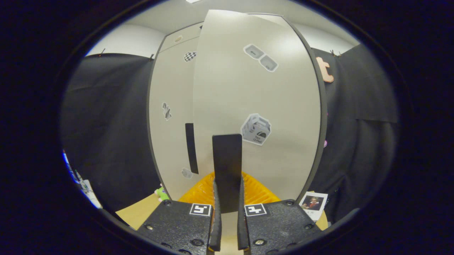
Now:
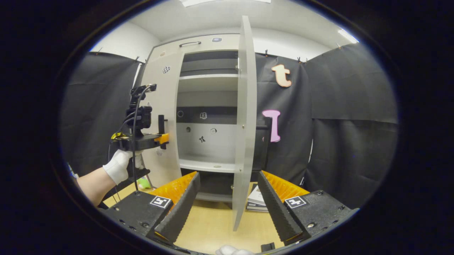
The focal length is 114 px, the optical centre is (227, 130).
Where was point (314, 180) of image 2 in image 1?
[350, 188]
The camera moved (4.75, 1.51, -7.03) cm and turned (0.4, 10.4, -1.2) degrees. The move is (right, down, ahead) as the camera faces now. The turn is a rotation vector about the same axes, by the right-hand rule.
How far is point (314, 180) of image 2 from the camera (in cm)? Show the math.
In image 1: (350, 188)
Lens distortion: too large to triangulate
Depth by eye ≈ 25.2 cm
